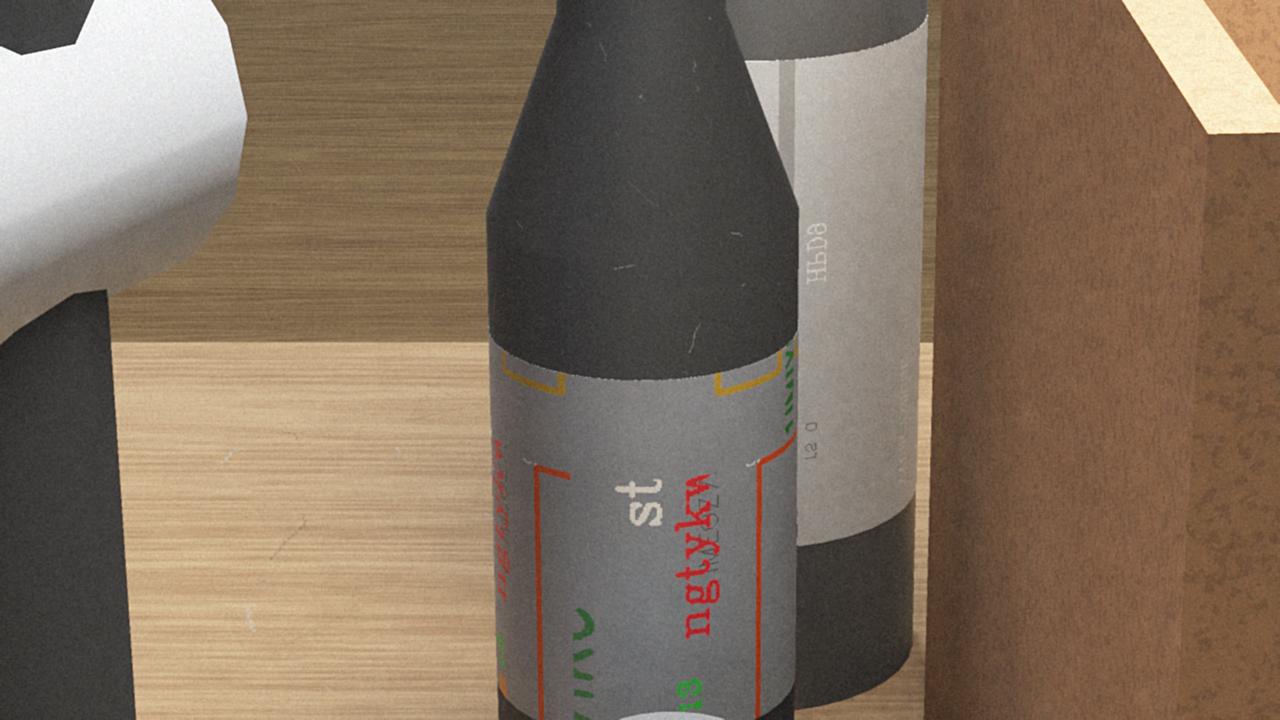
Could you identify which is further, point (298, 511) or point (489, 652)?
point (298, 511)

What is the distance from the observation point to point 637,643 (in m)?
0.669

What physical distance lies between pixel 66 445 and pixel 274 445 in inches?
15.48

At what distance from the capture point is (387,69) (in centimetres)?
395.5

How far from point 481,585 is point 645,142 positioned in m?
0.222

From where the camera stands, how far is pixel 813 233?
0.735 metres

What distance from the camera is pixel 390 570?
2.773 ft

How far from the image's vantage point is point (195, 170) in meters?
0.530

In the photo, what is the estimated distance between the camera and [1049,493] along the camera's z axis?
580 mm

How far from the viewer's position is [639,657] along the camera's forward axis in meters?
0.670

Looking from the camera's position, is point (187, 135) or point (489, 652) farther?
point (489, 652)

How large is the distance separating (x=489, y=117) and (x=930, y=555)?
306.3 centimetres

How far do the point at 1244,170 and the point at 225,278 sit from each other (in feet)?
9.549

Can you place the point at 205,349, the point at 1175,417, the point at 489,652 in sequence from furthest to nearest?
the point at 205,349 → the point at 489,652 → the point at 1175,417

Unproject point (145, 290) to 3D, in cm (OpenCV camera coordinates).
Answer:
(-46.5, -6.5, 328.8)

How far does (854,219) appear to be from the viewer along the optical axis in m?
0.738

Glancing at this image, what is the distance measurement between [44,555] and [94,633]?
0.018m

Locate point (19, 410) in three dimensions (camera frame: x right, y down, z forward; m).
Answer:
(-0.092, 0.007, 0.517)

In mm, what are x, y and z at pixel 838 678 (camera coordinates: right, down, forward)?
(44, 71, 777)

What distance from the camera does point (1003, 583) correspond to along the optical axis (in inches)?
25.04

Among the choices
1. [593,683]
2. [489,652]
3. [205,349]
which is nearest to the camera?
[593,683]

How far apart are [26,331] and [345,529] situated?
1.171 feet
